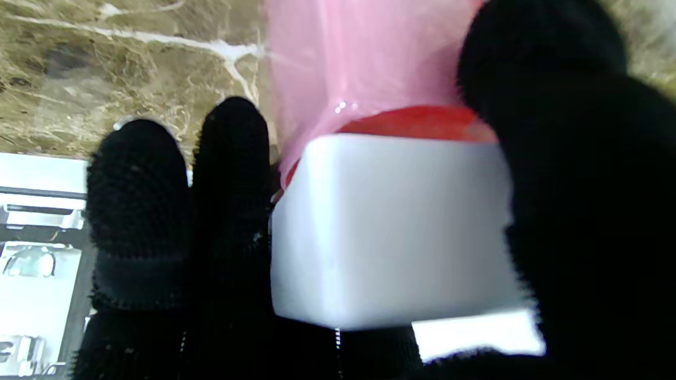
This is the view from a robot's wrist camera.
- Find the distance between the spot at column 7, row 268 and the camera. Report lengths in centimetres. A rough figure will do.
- Its depth is about 32 cm.
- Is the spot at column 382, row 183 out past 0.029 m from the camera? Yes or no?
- yes
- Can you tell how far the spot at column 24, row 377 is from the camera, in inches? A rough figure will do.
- The spot at column 24, row 377 sits about 11 in away.
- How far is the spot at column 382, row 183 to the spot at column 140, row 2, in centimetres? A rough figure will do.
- Roughly 17 cm.
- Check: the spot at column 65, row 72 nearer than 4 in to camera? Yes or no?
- no
